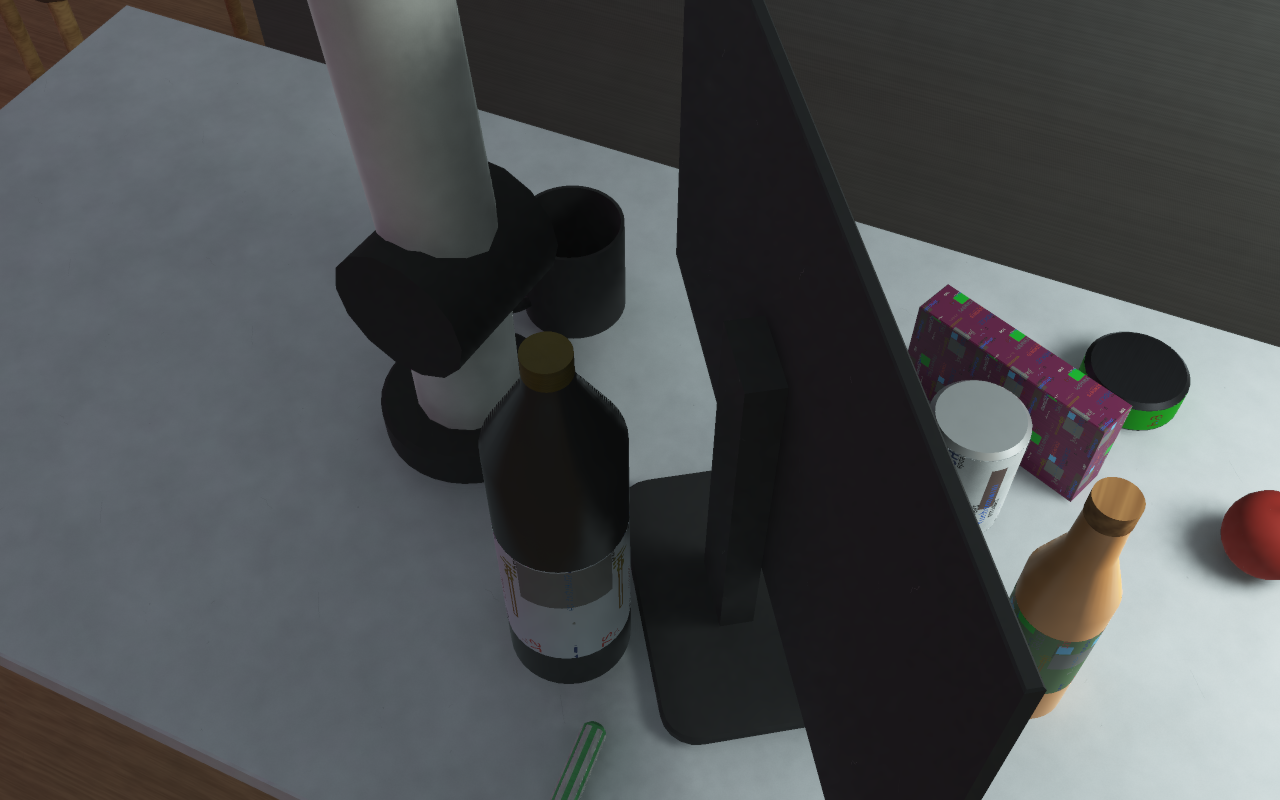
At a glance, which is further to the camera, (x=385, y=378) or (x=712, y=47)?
(x=385, y=378)

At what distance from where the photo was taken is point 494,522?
75.0 centimetres

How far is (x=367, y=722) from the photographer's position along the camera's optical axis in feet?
2.81

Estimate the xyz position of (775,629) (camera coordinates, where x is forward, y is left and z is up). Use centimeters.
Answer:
(89.1, -9.8, -16.6)

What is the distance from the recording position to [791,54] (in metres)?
1.31

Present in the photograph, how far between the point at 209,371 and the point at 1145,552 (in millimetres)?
778

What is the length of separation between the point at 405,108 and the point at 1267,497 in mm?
672

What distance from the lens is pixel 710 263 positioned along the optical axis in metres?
0.88

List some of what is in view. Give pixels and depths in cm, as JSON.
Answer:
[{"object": "monitor", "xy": [813, 474], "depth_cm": 66.0}]

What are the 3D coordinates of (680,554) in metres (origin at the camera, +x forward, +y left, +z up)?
(0.930, -0.031, -0.117)

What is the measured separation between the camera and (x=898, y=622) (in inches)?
21.35

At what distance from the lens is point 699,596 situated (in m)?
0.91

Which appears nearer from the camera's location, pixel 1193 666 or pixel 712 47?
pixel 712 47

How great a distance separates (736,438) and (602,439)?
0.273 ft

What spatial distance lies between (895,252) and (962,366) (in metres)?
0.20

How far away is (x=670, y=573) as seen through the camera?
92.0cm

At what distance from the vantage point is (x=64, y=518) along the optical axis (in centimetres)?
96.2

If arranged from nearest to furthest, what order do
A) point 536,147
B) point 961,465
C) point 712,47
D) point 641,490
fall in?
point 712,47 → point 961,465 → point 641,490 → point 536,147
